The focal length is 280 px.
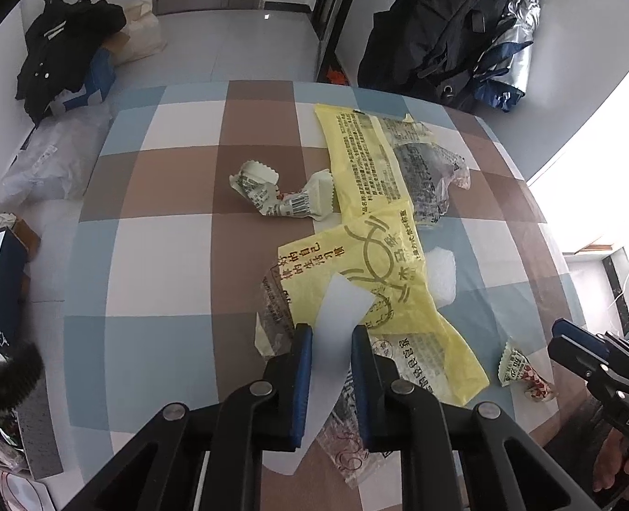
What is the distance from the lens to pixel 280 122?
21.7 cm

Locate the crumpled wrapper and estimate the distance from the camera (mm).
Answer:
(276,196), 166 mm

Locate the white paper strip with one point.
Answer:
(337,319)

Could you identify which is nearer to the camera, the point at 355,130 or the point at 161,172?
the point at 161,172

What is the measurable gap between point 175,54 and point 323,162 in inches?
55.08

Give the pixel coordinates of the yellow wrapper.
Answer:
[356,268]

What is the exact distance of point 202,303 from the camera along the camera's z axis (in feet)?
0.465

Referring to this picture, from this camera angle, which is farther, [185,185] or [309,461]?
[185,185]

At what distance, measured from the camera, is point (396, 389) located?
0.074 meters

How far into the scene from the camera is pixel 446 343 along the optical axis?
0.144 meters

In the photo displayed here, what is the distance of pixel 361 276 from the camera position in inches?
5.45

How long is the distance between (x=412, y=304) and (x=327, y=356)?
0.054 metres

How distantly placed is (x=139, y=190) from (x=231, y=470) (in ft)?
0.584

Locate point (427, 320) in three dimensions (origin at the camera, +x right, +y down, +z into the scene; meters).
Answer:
(0.061, 0.035, 0.142)

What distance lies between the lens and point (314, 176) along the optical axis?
16.3 centimetres

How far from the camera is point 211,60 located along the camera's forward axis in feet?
3.316

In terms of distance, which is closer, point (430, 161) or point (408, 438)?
point (408, 438)

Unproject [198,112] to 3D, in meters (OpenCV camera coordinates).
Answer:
(-0.100, -0.123, 0.206)

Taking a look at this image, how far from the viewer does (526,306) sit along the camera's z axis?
190mm

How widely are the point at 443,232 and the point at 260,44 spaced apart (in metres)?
1.515
